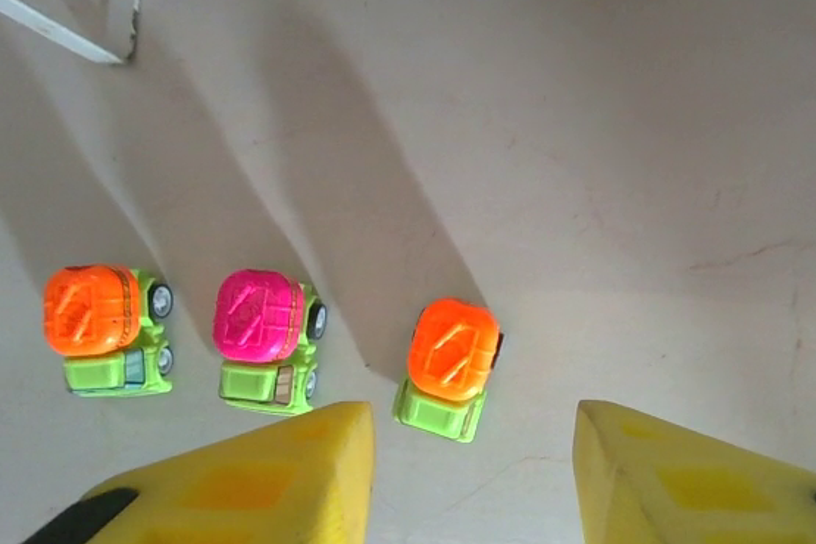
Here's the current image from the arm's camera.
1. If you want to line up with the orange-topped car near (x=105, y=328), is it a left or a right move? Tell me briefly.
Going by the photo, left.
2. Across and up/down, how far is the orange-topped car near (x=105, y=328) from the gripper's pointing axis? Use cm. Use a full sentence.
It's 11.9 cm left and 4.1 cm down in the gripper's frame.
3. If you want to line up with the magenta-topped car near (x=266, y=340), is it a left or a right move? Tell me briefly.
Going by the photo, left.
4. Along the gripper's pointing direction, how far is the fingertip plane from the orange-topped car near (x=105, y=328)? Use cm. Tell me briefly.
I'd say 8.0 cm.
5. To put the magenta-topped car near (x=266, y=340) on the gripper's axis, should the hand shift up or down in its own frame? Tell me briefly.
Go down.
